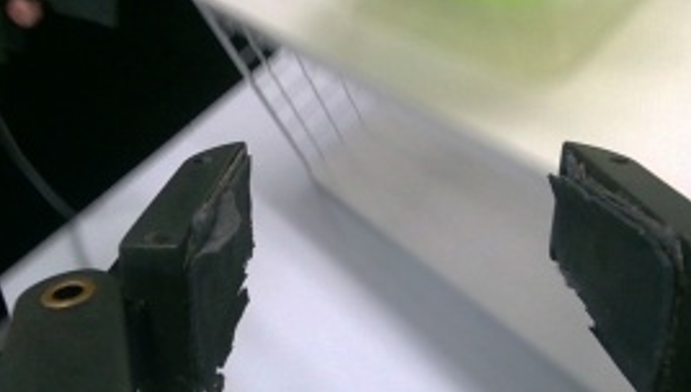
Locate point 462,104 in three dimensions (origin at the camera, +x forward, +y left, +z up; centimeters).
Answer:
(21.9, -4.7, 3.6)

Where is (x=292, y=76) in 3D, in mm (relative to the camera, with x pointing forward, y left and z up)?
(581, 55, 126)

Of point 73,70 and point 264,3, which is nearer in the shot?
point 264,3

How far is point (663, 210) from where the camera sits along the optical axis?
0.076 metres

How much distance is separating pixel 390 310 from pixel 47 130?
0.940 m

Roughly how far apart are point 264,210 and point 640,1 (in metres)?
0.342

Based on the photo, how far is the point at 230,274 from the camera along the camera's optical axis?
88mm

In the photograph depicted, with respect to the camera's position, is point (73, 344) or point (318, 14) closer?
point (73, 344)

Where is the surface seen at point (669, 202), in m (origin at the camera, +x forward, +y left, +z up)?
(0.078, -0.045, -0.001)

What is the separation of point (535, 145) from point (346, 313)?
0.236 m

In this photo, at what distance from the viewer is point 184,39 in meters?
1.143

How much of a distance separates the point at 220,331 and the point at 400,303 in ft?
1.028

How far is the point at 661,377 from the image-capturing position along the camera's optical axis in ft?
0.247

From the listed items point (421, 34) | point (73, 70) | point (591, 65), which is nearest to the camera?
point (591, 65)

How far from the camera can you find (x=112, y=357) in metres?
0.061

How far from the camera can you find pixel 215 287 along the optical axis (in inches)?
3.20

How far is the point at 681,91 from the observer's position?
0.191m

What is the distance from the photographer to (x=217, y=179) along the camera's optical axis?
0.088 m

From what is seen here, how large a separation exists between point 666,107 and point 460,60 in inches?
3.21

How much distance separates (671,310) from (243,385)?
0.363 m

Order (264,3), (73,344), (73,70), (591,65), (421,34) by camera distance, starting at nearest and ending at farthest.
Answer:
(73,344), (591,65), (421,34), (264,3), (73,70)

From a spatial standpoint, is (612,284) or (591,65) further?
(591,65)

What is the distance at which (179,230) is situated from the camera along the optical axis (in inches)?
2.92
